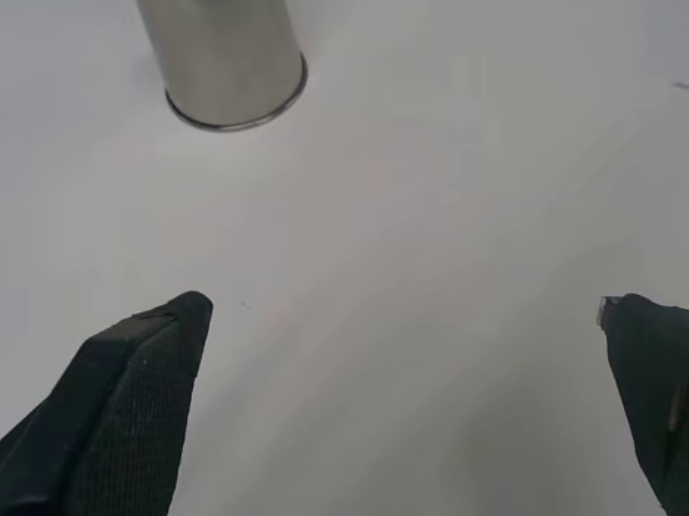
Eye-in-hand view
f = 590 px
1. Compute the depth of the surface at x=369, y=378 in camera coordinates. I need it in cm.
15.3
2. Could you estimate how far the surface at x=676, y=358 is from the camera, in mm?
75
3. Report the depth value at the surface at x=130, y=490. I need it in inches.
2.7
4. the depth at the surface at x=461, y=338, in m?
0.154
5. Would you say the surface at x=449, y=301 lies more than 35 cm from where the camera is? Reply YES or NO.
NO
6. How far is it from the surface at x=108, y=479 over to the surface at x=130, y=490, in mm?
6
